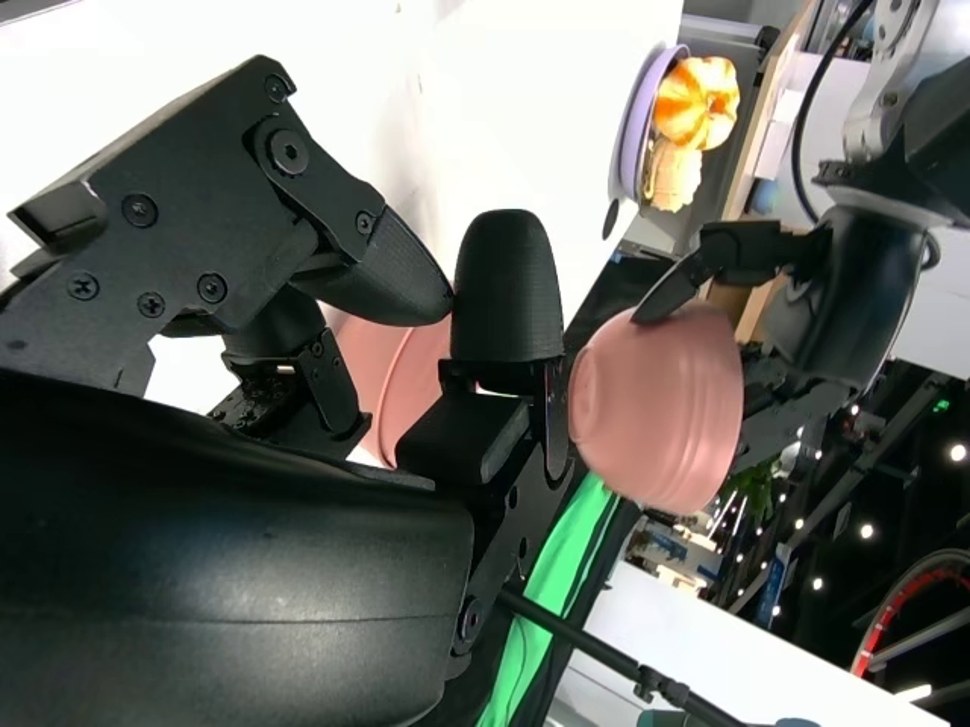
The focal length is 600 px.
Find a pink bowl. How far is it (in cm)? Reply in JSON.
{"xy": [655, 390], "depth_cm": 29.2}
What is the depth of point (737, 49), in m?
1.568
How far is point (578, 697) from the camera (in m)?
2.311
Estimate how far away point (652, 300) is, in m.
0.294
